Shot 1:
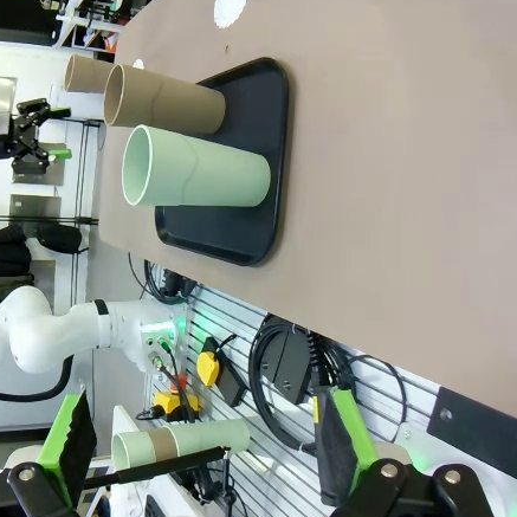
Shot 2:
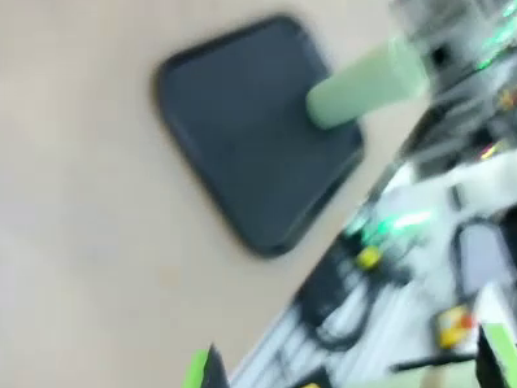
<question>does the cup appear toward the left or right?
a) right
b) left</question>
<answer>a)</answer>
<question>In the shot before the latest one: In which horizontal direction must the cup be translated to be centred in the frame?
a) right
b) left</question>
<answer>a)</answer>
